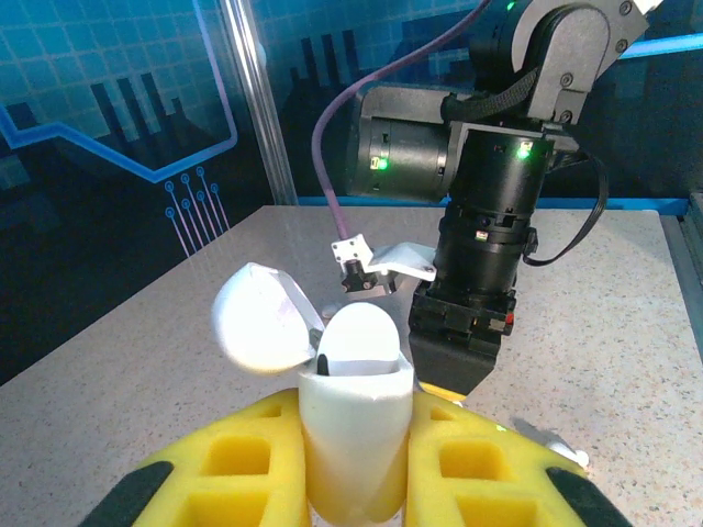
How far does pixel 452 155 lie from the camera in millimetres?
243

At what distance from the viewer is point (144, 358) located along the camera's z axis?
0.508 metres

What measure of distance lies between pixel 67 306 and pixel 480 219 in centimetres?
56.5

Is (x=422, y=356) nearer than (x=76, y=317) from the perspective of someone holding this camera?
Yes

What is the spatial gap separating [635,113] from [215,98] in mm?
682

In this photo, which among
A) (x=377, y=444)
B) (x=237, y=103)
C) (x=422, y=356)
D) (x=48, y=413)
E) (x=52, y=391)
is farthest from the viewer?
(x=237, y=103)

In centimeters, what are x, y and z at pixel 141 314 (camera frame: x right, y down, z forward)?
(-29.7, 7.3, 60.0)

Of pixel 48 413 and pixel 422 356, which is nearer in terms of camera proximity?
pixel 422 356

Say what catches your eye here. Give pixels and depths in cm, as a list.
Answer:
- case (354, 412): 6.8 cm

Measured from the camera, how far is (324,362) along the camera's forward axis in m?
0.075

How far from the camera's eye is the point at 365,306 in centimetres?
8.1

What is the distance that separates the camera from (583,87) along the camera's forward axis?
0.216 meters

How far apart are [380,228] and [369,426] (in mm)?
647

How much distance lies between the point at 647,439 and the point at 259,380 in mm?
336

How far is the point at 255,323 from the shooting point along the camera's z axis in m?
0.071

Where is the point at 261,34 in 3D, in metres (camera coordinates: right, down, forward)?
(-0.167, -0.426, 0.793)

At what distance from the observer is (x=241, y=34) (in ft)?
2.574

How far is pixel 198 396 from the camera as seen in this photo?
17.02 inches
